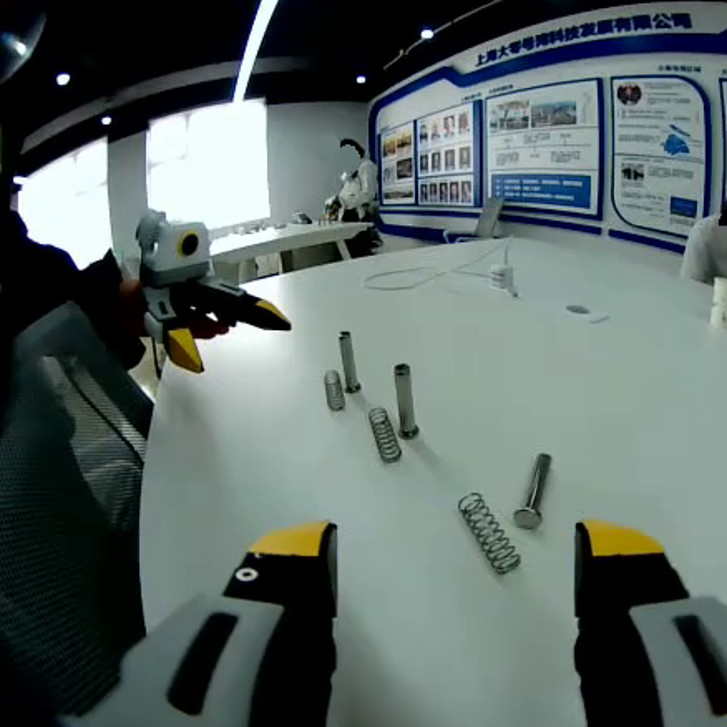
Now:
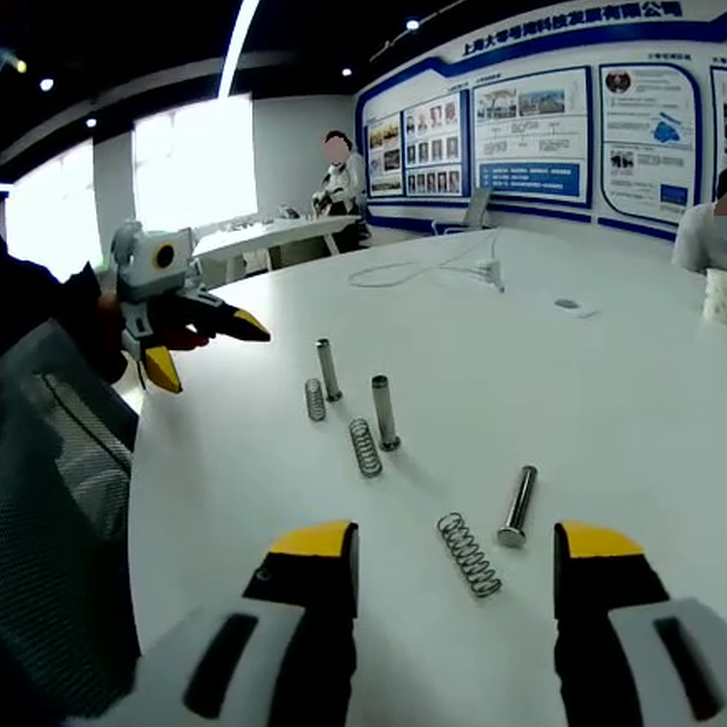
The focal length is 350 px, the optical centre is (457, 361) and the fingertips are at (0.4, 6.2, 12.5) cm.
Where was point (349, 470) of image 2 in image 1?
[368, 455]
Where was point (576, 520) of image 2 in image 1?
[596, 519]
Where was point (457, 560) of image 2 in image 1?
[477, 538]
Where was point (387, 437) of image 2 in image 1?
[406, 425]
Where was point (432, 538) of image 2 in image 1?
[452, 518]
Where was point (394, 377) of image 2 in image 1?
[411, 372]
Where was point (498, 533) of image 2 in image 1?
[515, 514]
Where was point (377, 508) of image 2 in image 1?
[396, 491]
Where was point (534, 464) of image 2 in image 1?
[549, 453]
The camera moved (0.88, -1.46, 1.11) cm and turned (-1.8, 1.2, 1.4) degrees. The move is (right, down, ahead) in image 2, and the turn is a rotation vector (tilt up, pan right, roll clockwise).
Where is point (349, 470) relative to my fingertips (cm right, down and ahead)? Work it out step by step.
In image 1: (368, 455)
Lens distortion: too large to triangulate
Estimated depth: about 23.6 cm
Right of the camera: about -7.8 cm
Down from the camera: about 7.9 cm
From the fingertips = (right, down, depth) - fingertips = (-7.8, 7.9, 23.6) - (0.4, 6.2, 12.5) = (-8.2, 1.7, 11.1) cm
Between the fingers? no
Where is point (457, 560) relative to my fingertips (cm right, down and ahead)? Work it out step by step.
In image 1: (477, 538)
Lens distortion: too large to triangulate
Estimated depth: about 17.4 cm
Right of the camera: about 0.0 cm
Down from the camera: about 11.2 cm
From the fingertips = (right, down, depth) - fingertips = (0.0, 11.2, 17.4) - (0.4, 6.2, 12.5) = (-0.4, 5.0, 4.9) cm
Between the fingers? no
